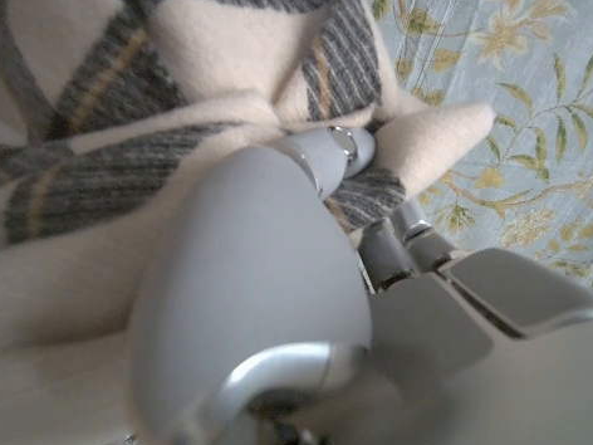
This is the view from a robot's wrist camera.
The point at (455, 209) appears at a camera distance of 47.5 cm.
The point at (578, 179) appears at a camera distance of 39.0 cm.
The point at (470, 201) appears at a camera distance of 45.9 cm.
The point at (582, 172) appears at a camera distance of 38.5 cm.
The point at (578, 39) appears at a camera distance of 30.8 cm.
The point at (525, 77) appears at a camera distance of 34.3 cm.
